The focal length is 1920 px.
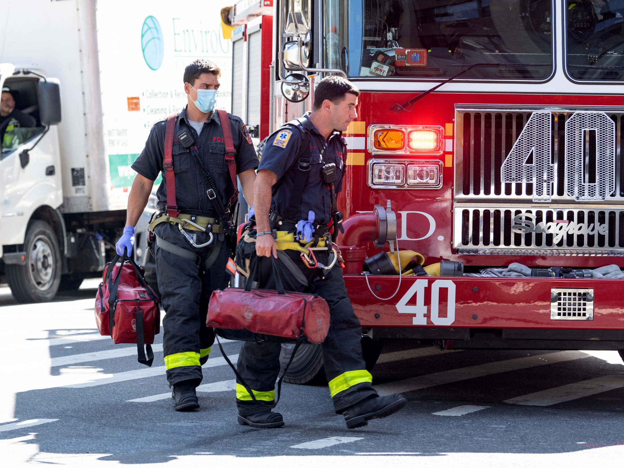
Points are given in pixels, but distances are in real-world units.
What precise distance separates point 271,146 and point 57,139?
45.9 feet

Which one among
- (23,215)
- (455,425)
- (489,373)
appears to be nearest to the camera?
(455,425)

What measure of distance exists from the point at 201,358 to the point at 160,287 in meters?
0.93

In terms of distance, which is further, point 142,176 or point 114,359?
point 114,359

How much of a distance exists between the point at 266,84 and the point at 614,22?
5.96 m

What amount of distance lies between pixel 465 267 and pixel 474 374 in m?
2.57

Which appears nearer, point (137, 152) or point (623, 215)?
point (623, 215)

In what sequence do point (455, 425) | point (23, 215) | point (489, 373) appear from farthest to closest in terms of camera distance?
point (23, 215) > point (489, 373) > point (455, 425)

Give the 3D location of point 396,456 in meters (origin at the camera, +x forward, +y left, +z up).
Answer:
(9.51, -0.42, -1.10)

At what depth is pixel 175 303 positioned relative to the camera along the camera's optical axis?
1161 centimetres

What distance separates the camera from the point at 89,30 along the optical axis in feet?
79.0

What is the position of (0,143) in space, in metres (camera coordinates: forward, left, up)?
(22.60, 3.67, 1.07)

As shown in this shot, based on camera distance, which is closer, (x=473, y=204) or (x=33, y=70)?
(x=473, y=204)

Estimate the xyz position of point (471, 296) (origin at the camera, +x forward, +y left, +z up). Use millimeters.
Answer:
(10944, -911, -354)

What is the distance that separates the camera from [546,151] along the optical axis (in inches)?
464

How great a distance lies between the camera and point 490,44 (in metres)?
12.2

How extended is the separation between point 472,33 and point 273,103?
4.47 metres

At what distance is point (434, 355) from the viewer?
647 inches

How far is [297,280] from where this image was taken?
10.6 m

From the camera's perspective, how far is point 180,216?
11.9 metres

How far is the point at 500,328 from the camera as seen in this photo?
1114cm

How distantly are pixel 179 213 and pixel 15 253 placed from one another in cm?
1149

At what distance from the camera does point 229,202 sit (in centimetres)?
1215
